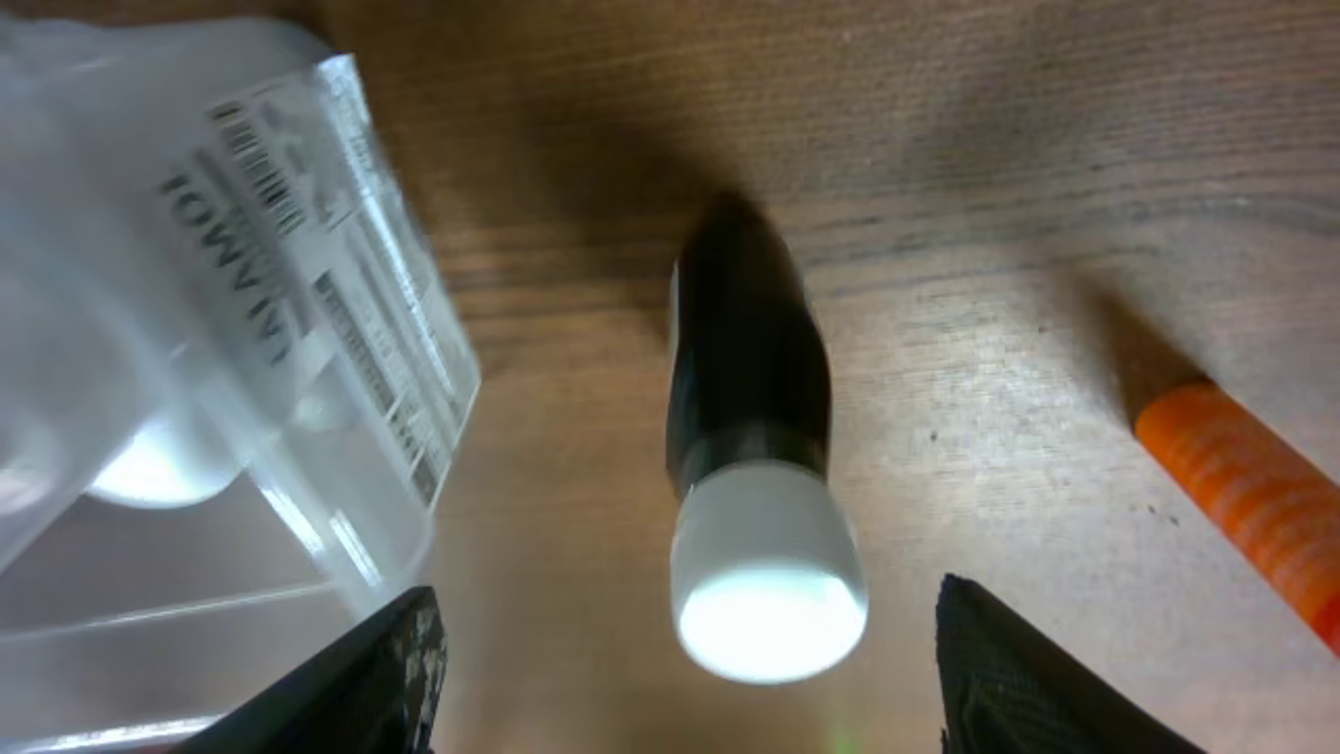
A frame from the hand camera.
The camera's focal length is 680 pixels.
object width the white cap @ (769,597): 1.1 inches
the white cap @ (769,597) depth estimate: 3.9 inches
